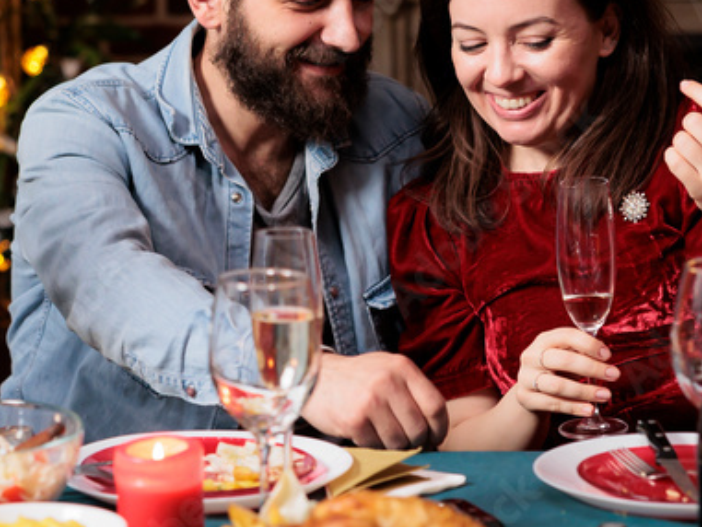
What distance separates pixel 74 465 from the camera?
1.51 meters

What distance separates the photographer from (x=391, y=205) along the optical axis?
2.39 metres

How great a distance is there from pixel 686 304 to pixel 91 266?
81 centimetres

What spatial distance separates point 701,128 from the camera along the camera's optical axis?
194 centimetres

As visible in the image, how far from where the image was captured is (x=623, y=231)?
2.32m

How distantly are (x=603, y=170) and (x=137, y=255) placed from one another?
67 centimetres

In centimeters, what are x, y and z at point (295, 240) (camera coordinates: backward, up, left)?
(-147, 2, 5)

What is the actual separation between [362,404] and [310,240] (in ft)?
0.80

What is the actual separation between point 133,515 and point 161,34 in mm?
3495

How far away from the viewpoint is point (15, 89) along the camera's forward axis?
4301 millimetres

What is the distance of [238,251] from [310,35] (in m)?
0.30

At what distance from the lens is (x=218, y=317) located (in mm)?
1372

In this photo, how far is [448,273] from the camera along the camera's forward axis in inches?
91.5

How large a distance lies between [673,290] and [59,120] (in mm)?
817

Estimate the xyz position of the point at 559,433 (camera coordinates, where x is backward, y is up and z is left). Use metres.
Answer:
(-1.96, -0.19, -0.23)

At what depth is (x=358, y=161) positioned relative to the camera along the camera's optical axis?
2.39 meters

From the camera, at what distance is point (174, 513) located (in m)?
1.41

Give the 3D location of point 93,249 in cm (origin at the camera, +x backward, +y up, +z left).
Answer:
(-204, 2, 30)
